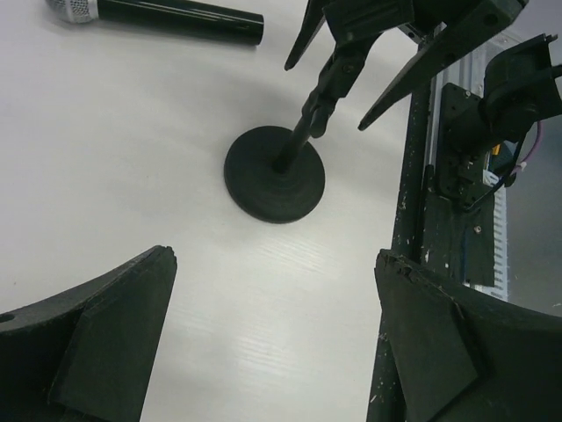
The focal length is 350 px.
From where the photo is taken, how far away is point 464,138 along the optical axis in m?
0.45

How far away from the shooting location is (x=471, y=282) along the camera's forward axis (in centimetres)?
41.4

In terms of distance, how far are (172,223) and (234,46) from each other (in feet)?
0.81

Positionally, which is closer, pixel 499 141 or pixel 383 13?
pixel 383 13

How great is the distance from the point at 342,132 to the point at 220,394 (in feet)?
1.06

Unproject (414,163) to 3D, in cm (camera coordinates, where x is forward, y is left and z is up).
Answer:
(47.8, -18.5, 6.8)

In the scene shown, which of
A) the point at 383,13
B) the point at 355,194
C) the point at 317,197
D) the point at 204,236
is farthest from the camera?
the point at 355,194

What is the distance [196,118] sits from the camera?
0.38 metres

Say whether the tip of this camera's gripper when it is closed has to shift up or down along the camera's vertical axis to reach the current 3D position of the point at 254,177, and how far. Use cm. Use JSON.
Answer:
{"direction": "up", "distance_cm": 5.6}

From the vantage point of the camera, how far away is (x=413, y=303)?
108 mm

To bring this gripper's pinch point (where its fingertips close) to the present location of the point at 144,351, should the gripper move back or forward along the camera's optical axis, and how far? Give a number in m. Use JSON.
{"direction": "back", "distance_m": 0.034}

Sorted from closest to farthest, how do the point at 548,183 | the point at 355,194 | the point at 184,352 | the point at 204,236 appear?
1. the point at 184,352
2. the point at 204,236
3. the point at 355,194
4. the point at 548,183

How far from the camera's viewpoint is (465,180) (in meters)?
0.46

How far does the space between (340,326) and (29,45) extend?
0.43 metres

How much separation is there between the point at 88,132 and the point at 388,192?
1.122 feet

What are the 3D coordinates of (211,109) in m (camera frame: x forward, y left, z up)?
(0.393, 0.081, 0.118)

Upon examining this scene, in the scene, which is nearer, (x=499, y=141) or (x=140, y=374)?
(x=140, y=374)

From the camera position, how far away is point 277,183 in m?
0.37

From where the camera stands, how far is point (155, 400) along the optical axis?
28.3 cm

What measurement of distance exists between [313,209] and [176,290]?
0.537 feet

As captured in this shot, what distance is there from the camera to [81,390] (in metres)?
0.08

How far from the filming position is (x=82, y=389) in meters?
0.08

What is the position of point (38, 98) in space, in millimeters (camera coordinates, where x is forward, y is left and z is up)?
(339, 242, 113)

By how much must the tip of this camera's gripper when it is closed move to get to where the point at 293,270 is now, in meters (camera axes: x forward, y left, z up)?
(0.208, -0.016, -0.041)

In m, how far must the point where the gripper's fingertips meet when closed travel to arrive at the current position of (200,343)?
0.20

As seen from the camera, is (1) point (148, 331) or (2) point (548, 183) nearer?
(1) point (148, 331)

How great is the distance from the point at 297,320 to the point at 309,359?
3.8 cm
